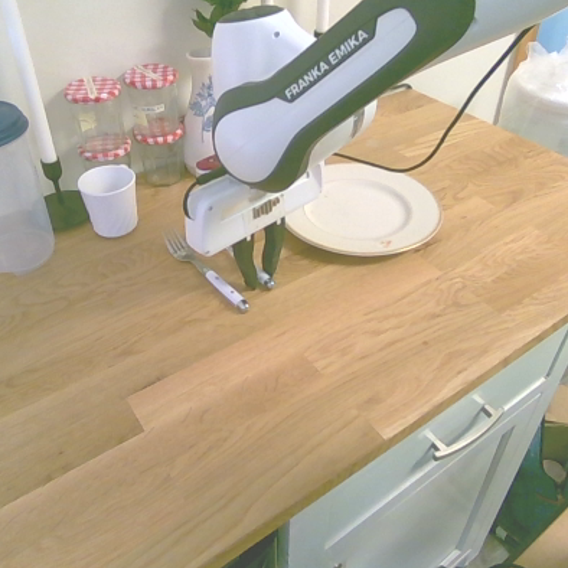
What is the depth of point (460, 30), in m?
0.37
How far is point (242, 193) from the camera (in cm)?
64.6
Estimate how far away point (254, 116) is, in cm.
46.4
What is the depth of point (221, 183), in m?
0.64
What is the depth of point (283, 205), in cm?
70.3
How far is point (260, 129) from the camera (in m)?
0.46
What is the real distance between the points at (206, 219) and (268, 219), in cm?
9.9
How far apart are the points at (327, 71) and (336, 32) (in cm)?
2.7
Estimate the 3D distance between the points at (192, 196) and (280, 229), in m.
0.16
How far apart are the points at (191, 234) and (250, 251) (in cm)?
9.5
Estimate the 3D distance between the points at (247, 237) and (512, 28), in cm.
39.0
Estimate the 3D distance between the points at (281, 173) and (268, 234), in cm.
26.6
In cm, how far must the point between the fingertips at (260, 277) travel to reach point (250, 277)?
3.6
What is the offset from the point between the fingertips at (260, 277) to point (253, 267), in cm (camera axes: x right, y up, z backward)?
-0.9, 1.6, 3.9
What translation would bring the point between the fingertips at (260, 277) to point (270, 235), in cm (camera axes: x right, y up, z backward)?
1.3, 5.6, 2.7
